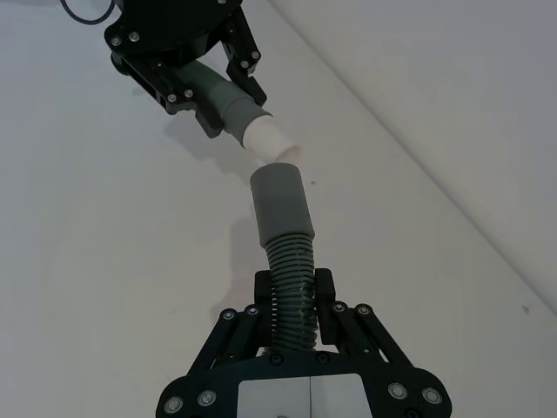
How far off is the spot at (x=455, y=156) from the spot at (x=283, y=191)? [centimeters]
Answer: Best guess: 33.8 centimeters.
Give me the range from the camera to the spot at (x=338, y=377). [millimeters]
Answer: 103 millimeters, roughly.
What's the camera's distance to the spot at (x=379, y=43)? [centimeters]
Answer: Roughly 43.3 centimeters.
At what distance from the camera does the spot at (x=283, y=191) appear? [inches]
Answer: That's 6.5 inches.
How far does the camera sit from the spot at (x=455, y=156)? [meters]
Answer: Roughly 0.419 meters from the viewpoint.
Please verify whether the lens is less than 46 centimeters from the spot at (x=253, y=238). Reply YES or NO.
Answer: YES
